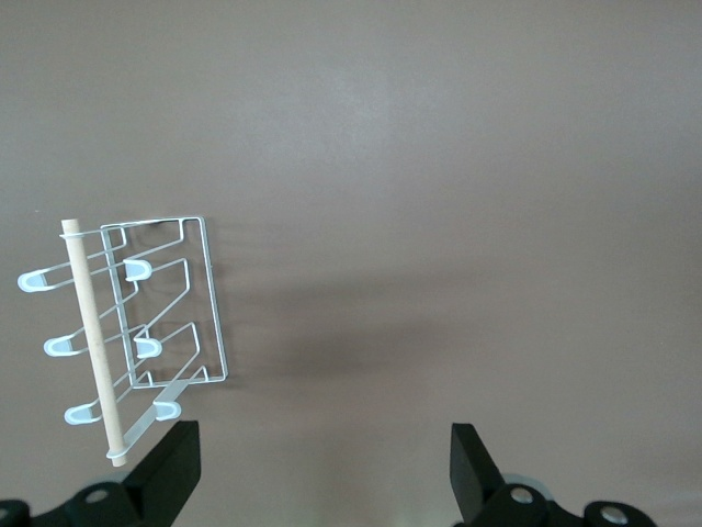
**Question:** For this image, determine the depth of the pale wooden dowel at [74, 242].
**Answer:** 15.4 in

**Question:** Please report the left/right offset of the pale wooden dowel from the gripper.
**Answer:** 9.8 in to the left

**Question:** For the pale wooden dowel, give the up-or-down offset from the gripper's boresight in the wrist image.
**Answer:** 2.6 in up

